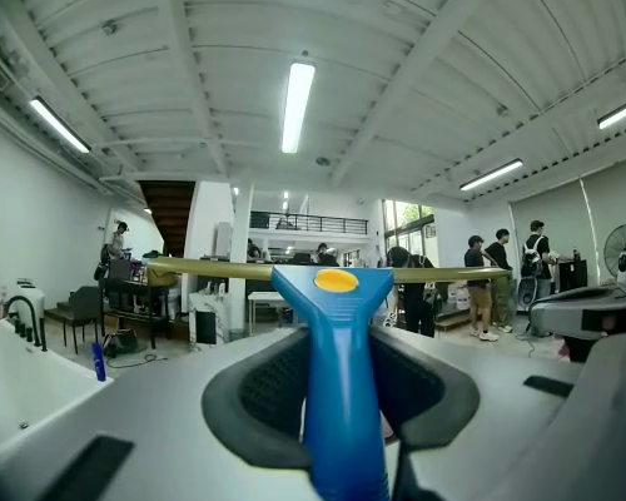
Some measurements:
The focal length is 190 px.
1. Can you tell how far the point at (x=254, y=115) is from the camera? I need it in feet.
6.7 ft, roughly.
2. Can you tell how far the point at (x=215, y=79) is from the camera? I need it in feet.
4.8 ft, roughly.
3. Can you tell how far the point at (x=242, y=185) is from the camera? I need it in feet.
10.6 ft, roughly.
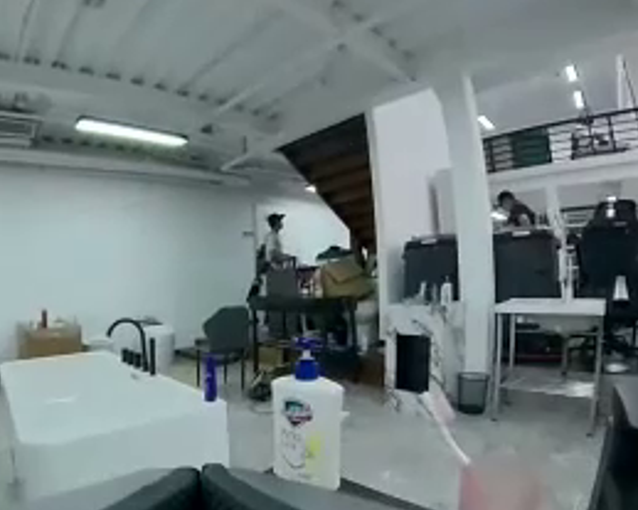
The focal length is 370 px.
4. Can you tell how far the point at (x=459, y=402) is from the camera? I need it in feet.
9.7 ft, roughly.
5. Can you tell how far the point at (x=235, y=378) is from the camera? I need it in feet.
12.8 ft, roughly.
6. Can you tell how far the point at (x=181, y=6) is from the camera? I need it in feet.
7.6 ft, roughly.
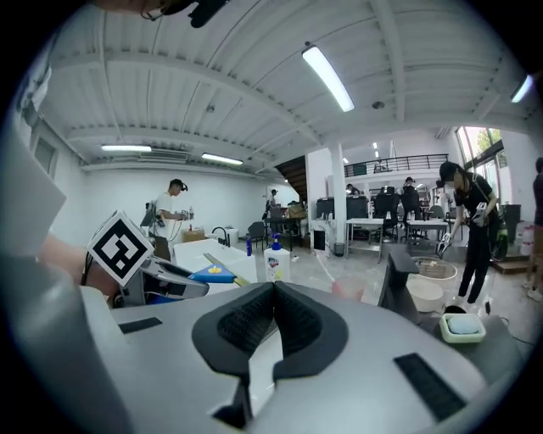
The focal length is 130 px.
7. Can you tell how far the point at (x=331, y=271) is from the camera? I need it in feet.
6.9 ft, roughly.
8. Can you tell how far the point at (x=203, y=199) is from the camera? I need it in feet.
13.8 ft, roughly.
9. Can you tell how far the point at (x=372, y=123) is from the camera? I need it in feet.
7.1 ft, roughly.
